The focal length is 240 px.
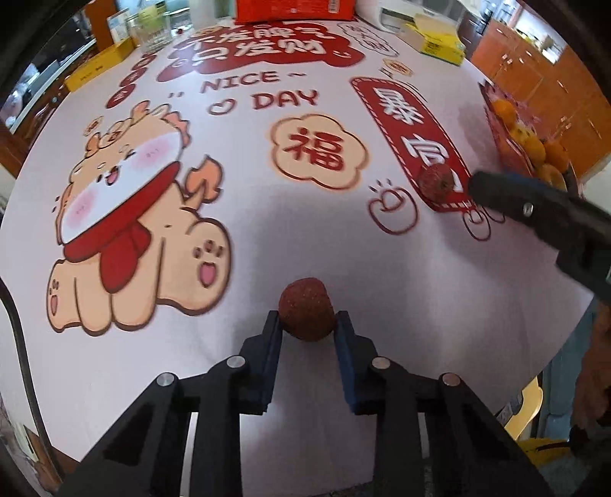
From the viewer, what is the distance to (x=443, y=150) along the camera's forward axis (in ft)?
0.646

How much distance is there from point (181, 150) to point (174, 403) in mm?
194

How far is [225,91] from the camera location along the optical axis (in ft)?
0.656

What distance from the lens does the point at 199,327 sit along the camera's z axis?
0.130 metres

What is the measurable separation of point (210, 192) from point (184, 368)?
0.402 feet

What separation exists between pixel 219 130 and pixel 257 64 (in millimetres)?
147

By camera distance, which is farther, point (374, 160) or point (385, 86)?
point (385, 86)

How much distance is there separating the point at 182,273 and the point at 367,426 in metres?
0.157

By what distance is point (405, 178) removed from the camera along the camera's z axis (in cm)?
17.8

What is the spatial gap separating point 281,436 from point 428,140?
287 millimetres

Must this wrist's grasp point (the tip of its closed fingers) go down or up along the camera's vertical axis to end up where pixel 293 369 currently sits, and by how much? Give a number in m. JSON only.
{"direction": "down", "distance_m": 0.030}

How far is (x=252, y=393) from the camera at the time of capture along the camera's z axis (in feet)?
0.215

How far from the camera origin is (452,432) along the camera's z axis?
41mm

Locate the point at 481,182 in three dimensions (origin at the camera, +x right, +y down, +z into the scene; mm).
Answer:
(89, -39, 88)

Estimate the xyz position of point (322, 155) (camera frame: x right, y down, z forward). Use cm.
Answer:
(1.5, -8.4, 17.7)

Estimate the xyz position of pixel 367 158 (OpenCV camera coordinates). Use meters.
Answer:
(0.054, -0.085, 0.180)

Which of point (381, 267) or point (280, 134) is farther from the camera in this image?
point (280, 134)

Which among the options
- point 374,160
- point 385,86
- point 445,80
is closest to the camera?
point 374,160

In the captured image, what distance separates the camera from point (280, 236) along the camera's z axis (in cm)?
15.2

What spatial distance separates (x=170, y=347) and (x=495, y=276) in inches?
10.26

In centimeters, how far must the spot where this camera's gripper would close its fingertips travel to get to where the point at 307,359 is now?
2.4

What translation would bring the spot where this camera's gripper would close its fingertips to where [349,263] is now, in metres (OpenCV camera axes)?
(0.030, -0.032, 0.020)

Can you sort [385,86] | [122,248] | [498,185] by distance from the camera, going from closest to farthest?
[498,185], [122,248], [385,86]

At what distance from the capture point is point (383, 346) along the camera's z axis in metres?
0.136

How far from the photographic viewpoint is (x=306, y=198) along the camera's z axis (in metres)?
0.163

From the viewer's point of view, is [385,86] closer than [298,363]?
No

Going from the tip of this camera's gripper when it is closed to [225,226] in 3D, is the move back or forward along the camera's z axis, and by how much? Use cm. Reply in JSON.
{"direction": "forward", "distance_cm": 2.1}
